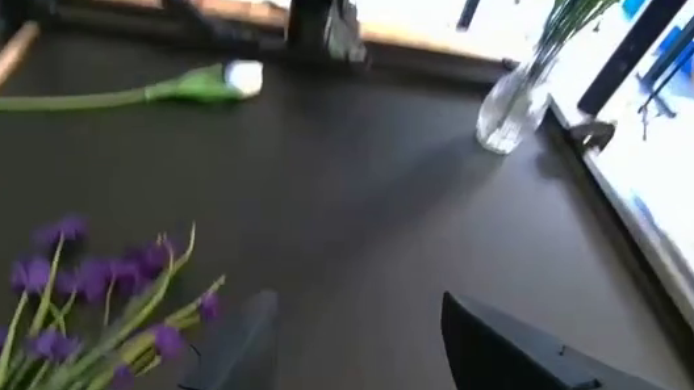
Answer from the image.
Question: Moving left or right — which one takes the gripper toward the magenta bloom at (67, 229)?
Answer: left

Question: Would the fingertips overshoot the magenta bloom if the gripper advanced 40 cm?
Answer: yes

